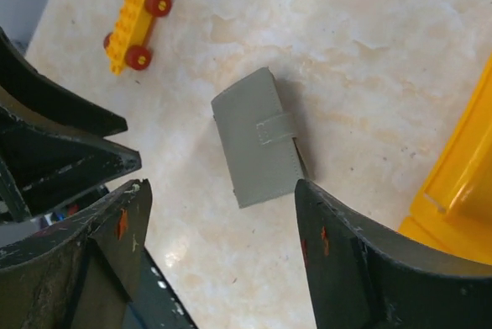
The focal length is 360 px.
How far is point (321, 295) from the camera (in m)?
0.112
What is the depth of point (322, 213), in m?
0.110
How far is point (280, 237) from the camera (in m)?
0.318
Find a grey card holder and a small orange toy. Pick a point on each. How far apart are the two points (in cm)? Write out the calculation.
Grey card holder: at (256, 127), depth ≈ 30.3 cm
Small orange toy: at (148, 1), depth ≈ 39.1 cm
Offset across the image ≈ 17.7 cm
Depth offset = 39.1 - 30.3 = 8.8 cm
Distance = √(offset across the image² + depth offset²) = √(17.7² + 8.8²) = 19.8 cm
